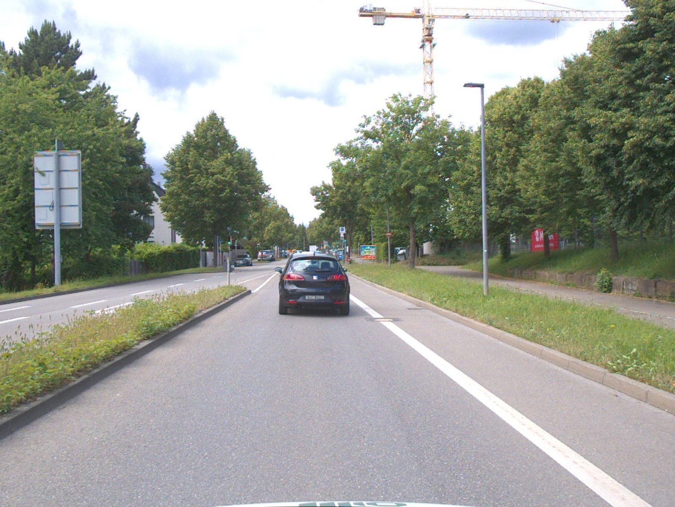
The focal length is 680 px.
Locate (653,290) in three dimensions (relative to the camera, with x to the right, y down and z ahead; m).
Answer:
(11.31, 1.26, 24.79)

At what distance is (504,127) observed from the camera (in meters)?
38.5

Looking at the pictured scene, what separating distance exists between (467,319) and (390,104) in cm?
3205

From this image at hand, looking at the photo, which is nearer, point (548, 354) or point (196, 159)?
point (548, 354)

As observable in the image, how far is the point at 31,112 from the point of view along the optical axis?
110ft

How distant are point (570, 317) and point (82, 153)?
25.8 metres

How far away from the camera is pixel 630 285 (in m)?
26.6

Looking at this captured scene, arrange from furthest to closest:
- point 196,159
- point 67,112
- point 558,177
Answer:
point 196,159 → point 67,112 → point 558,177

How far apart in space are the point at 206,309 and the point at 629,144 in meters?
13.0

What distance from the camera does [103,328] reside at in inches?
356

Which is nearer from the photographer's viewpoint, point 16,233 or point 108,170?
point 16,233

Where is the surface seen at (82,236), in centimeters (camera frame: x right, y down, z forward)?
(-1361, -85, 3590)

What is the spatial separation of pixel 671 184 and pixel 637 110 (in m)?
2.85

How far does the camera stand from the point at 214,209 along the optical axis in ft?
187

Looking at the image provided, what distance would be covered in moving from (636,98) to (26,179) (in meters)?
27.1

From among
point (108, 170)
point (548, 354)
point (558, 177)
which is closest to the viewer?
point (548, 354)

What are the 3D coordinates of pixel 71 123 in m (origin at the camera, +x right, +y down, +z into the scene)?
(-14.49, -6.77, 36.69)

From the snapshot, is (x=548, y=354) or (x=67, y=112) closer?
(x=548, y=354)

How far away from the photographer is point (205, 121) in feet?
196

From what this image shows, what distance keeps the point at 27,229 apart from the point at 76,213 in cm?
583

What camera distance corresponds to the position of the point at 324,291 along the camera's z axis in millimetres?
15475

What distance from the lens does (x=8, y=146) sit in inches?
1330

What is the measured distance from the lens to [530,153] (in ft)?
103
